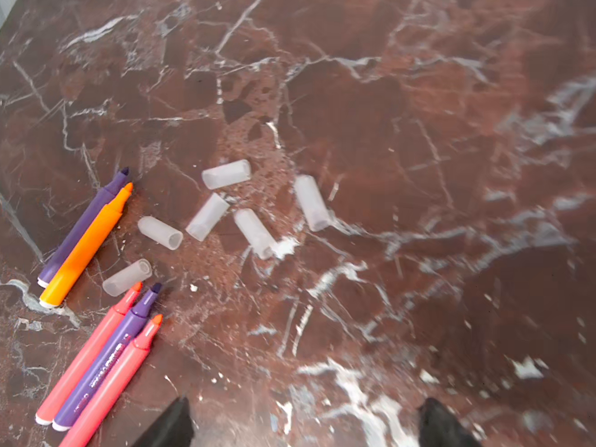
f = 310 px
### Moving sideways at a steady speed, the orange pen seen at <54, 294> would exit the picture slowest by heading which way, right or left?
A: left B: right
B

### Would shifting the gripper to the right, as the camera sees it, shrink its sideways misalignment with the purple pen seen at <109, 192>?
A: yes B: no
B

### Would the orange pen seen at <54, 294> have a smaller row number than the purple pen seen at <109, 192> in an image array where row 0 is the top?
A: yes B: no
B

